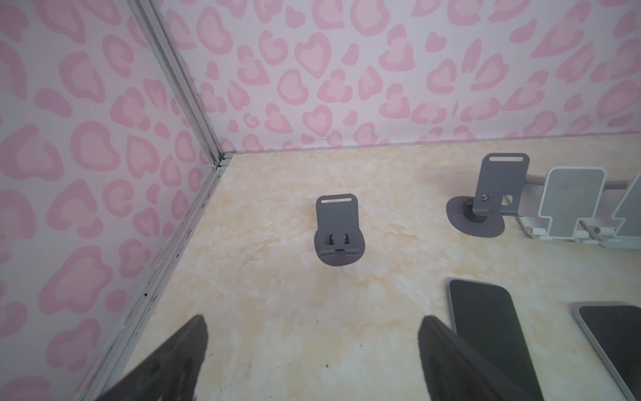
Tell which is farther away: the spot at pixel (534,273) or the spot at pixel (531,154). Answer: spot at pixel (531,154)
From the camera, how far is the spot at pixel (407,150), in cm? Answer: 51.5
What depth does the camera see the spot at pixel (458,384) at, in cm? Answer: 7.4
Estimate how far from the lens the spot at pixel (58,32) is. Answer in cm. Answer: 30.1
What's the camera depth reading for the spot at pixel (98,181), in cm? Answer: 34.9
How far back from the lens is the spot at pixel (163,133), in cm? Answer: 47.1
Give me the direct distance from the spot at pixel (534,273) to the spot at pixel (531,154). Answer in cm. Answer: 27.2
